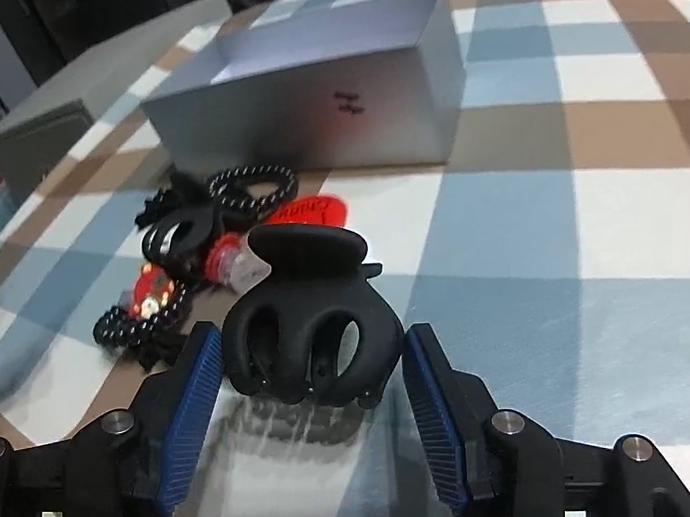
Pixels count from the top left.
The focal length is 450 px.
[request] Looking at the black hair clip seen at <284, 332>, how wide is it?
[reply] approx. 4.6 cm
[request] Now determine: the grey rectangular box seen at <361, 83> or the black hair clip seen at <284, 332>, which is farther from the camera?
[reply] the grey rectangular box
